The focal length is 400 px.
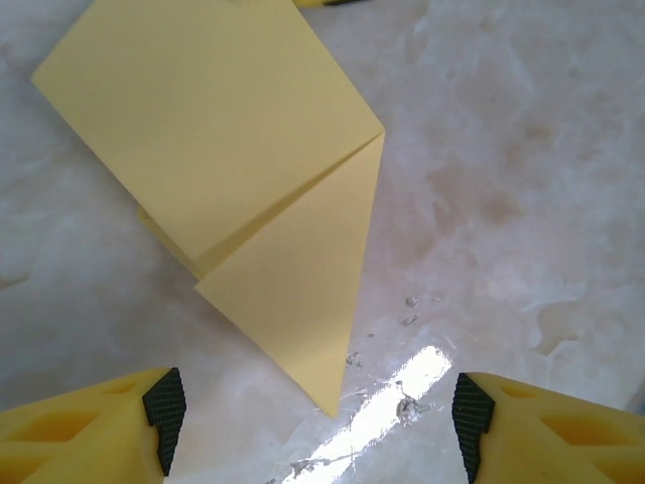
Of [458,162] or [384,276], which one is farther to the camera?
[458,162]

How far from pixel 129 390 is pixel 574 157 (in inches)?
12.08

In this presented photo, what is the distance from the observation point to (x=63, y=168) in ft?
0.60

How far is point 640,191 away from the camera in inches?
11.25

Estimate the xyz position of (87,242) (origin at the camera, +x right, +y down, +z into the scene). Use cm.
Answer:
(-10.5, -0.1, 18.1)

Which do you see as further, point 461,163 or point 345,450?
point 461,163

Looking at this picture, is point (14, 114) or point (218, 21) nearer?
point (218, 21)

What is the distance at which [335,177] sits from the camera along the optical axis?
0.15m

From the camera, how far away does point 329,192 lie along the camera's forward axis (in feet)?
0.49

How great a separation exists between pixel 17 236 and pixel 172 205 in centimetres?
7.9

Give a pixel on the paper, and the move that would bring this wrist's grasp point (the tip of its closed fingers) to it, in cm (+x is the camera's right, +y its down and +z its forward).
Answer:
(233, 132), offset (-3.2, -7.6, 5.4)

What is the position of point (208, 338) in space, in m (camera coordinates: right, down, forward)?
(-0.051, 0.044, 0.187)

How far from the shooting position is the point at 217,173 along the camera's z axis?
0.15 meters

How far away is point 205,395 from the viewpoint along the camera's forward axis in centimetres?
18.2

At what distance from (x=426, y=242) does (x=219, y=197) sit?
0.13 metres

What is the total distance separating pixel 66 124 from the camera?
18.9cm

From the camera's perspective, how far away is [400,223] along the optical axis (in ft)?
0.74

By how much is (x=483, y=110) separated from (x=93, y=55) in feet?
0.74
